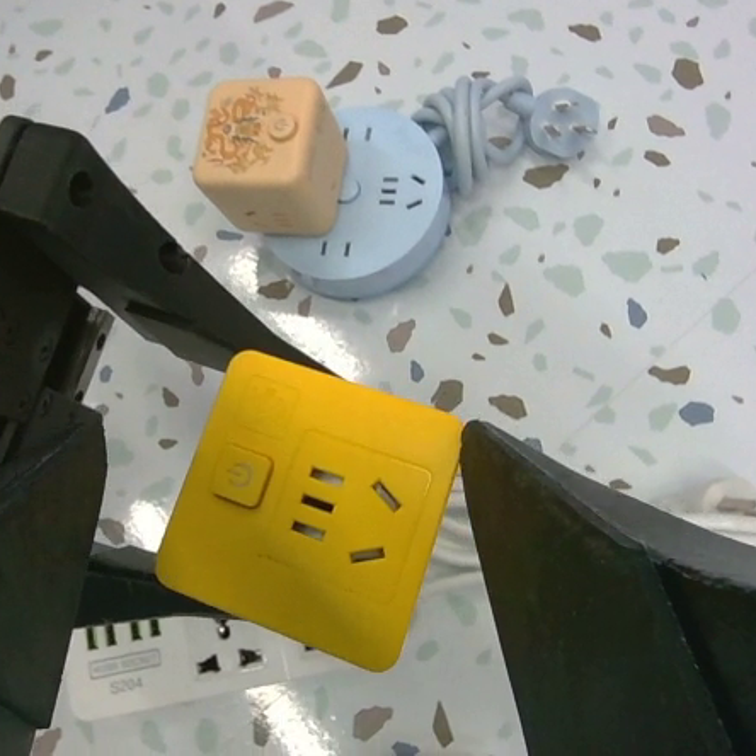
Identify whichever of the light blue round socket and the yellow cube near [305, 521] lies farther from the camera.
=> The light blue round socket.
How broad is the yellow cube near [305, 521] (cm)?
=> About 5.7 centimeters.
